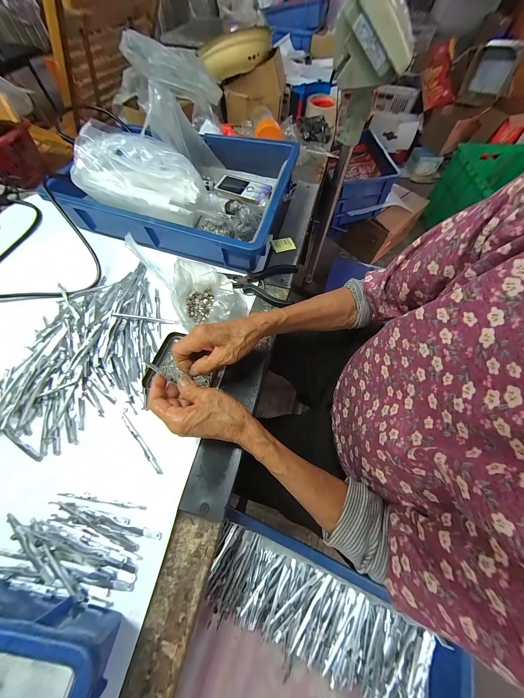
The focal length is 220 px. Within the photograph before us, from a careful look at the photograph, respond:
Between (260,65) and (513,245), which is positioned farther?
(260,65)

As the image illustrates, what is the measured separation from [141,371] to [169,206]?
316 millimetres

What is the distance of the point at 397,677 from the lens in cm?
28.7

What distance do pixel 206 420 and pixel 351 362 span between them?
22.9 centimetres

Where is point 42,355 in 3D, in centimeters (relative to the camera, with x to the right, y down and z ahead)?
(-32.8, 0.9, 33.1)

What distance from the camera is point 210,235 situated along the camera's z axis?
1.193ft

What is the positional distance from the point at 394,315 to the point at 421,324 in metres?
0.102

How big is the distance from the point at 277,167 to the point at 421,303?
0.441 meters

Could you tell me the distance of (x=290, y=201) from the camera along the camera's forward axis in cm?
51.7

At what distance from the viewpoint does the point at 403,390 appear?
0.241 metres

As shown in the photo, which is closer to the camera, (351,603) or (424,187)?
(351,603)

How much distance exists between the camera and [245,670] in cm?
31.8

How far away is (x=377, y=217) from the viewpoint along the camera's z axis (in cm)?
120.1

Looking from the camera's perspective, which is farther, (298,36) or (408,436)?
(298,36)

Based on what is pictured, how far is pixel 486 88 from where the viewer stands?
1.545 metres

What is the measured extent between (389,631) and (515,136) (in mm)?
2763

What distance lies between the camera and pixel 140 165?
1.233ft

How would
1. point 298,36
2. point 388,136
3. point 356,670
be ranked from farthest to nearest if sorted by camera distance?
1. point 388,136
2. point 298,36
3. point 356,670

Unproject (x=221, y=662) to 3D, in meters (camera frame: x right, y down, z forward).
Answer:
(-0.058, 0.448, 0.316)

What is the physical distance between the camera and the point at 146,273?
412 mm

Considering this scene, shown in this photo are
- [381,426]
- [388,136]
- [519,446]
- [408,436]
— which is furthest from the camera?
[388,136]

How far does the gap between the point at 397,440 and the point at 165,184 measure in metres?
0.532

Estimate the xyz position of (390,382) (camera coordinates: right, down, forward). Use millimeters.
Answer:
(150, 39, 259)
